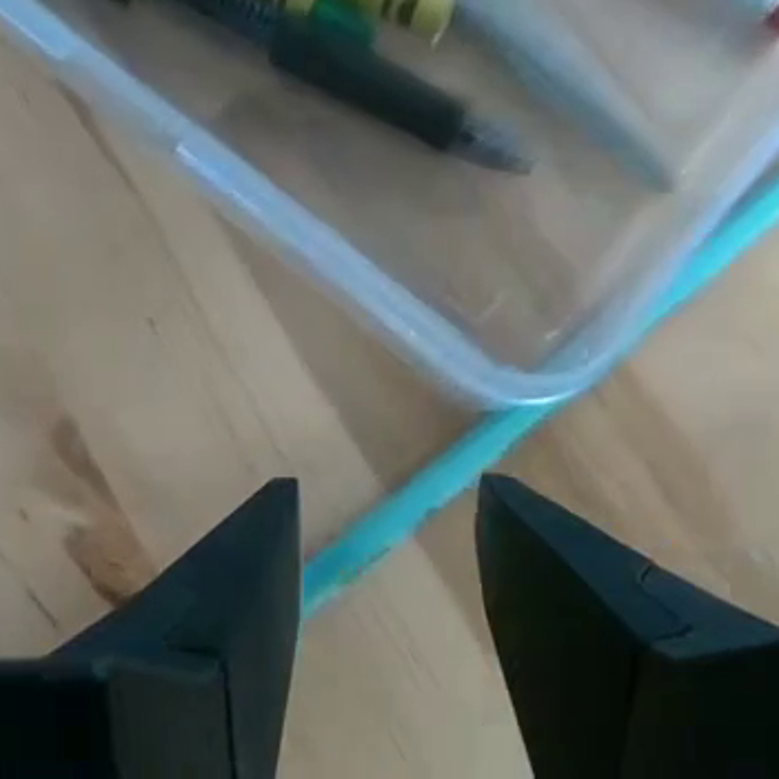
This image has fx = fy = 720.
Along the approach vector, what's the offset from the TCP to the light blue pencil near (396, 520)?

2.2 centimetres

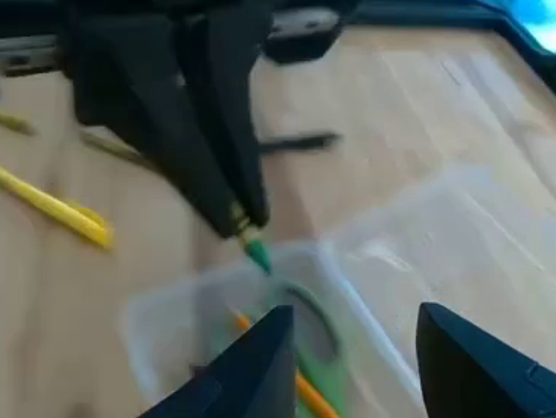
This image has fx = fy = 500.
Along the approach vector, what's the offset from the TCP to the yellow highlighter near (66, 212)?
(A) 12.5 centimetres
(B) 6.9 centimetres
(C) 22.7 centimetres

C

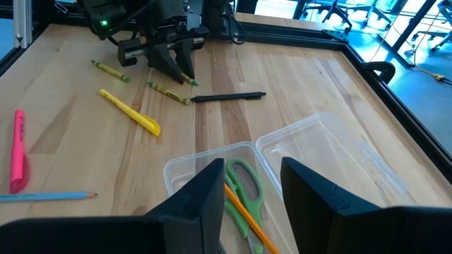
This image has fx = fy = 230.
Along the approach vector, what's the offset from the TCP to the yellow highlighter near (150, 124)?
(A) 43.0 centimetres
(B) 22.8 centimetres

B

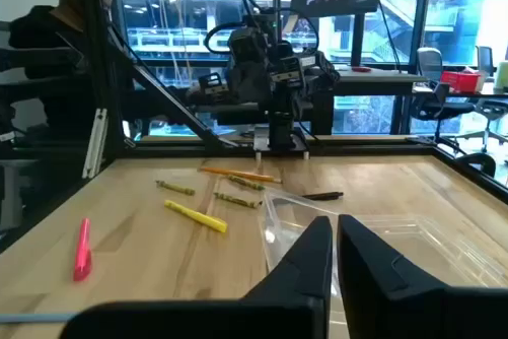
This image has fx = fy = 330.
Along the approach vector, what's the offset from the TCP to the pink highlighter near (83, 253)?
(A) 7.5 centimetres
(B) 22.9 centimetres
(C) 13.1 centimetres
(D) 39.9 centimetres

B

